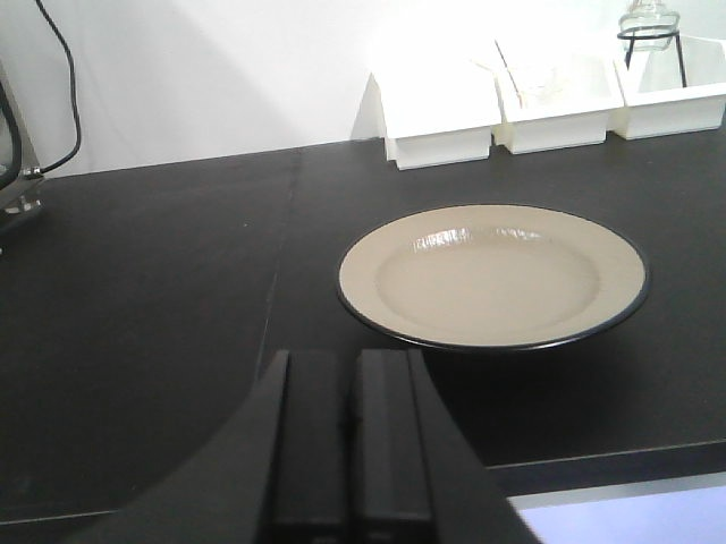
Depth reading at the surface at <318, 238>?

~62.2 cm

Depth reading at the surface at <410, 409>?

~9.4 cm

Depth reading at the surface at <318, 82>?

~95.4 cm

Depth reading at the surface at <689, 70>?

~81.6 cm

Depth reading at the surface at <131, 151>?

~99.8 cm

